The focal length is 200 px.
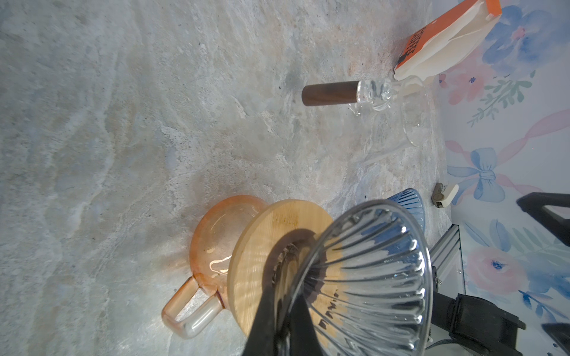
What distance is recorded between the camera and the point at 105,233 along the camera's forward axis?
0.540 feet

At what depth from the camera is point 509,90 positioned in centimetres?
47.7

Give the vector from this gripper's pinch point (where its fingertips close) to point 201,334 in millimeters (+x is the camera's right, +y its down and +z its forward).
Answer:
(-82, 97, 113)

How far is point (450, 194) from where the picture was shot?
0.497 meters

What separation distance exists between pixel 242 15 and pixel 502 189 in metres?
0.728

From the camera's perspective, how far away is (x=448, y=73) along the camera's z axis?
21.93 inches

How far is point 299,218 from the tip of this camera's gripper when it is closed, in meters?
0.061

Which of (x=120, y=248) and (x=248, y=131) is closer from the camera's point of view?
(x=120, y=248)

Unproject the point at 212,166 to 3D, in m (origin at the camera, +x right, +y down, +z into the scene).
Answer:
(-0.072, -0.015, 0.211)

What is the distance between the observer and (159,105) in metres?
0.184

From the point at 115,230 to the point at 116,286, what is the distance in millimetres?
44

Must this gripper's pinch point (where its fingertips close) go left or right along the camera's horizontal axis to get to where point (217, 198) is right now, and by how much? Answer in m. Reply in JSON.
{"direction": "left", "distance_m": 0.067}

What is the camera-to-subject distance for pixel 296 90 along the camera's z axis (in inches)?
10.68

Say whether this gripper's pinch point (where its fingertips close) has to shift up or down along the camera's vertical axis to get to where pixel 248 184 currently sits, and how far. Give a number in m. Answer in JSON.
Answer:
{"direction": "up", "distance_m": 0.048}

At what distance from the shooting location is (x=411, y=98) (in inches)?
17.73

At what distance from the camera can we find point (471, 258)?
625 mm

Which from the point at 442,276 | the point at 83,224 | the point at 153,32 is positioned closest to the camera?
the point at 83,224

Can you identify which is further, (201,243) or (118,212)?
(201,243)

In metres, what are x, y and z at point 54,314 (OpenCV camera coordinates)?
(-0.169, 0.093, 0.149)

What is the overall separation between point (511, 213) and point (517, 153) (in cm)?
15.2

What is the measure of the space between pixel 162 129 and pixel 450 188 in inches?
24.84

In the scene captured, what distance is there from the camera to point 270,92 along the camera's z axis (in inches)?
9.78

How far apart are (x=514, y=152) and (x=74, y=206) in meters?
0.821

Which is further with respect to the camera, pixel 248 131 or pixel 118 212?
pixel 248 131

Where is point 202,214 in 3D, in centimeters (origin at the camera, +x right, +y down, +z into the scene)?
(-8.1, 3.1, 20.6)

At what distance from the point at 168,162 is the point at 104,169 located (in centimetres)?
4.7

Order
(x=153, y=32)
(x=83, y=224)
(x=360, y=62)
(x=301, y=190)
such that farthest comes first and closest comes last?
(x=360, y=62)
(x=301, y=190)
(x=153, y=32)
(x=83, y=224)
